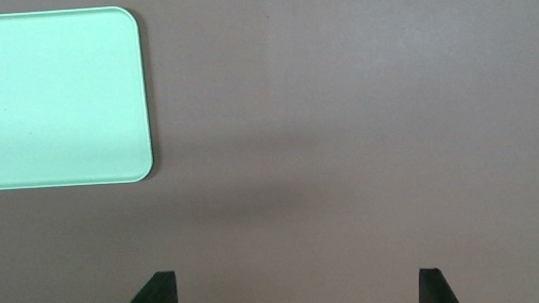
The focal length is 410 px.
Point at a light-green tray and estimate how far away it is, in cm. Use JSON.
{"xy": [66, 118], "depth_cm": 62.9}
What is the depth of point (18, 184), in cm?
64.4
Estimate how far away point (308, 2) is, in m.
0.609
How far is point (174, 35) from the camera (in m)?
0.619
